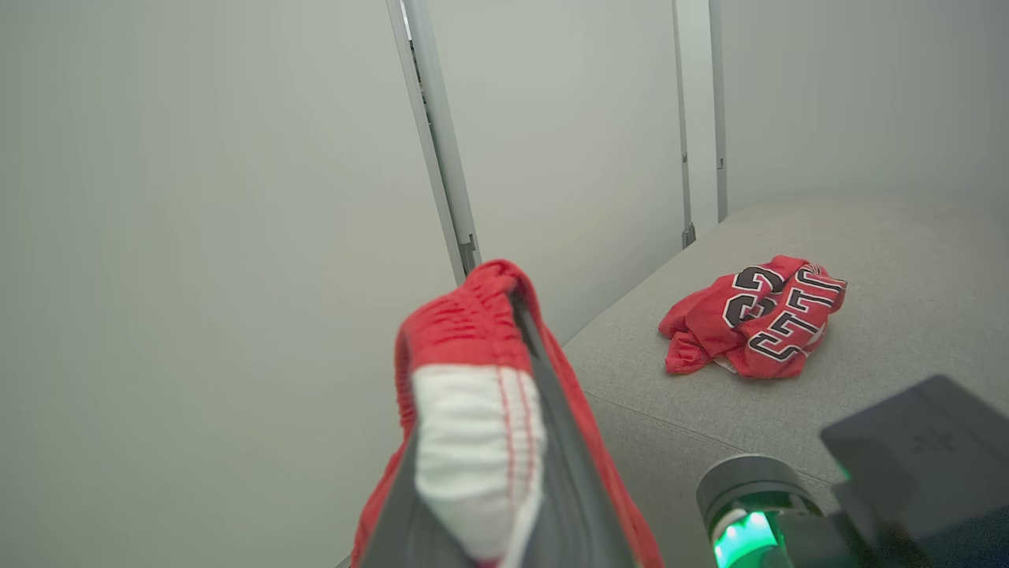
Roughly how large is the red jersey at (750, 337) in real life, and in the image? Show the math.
Real size ≈ 12.9 cm
Edge pixels: (748, 378), (754, 265)
Size in the image = √((754 − 748)² + (378 − 265)²) = 113 px
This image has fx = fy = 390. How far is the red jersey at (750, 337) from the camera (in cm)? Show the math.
Depth = focal length × real size / size in the image = 390 × 12.9 / 113 = 44.5 cm
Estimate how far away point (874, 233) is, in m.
0.689
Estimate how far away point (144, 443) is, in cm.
43.3
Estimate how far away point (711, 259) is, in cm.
73.8
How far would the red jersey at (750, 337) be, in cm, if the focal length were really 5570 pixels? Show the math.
Depth = focal length × real size / size in the image = 5570 × 12.9 / 113 = 635.9 cm
